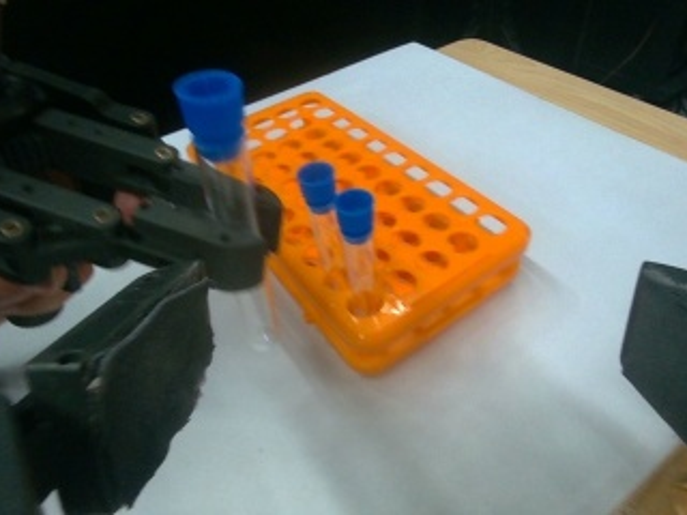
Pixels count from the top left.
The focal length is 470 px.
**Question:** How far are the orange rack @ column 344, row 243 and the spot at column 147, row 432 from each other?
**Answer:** 135 mm.

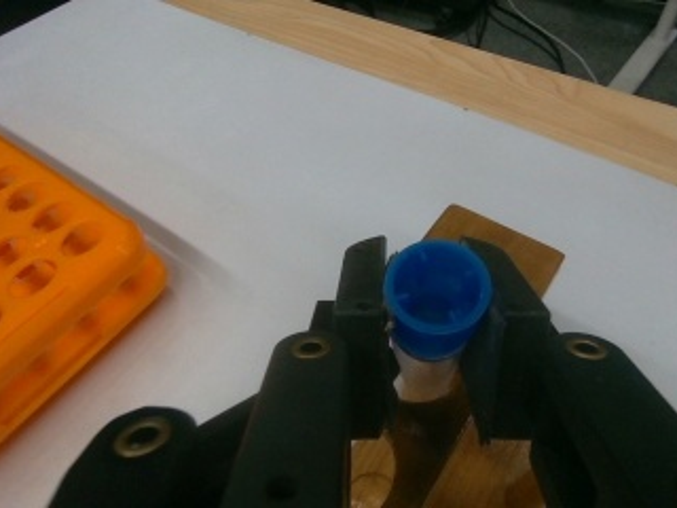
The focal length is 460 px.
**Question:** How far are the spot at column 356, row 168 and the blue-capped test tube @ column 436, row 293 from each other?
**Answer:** 190 mm.

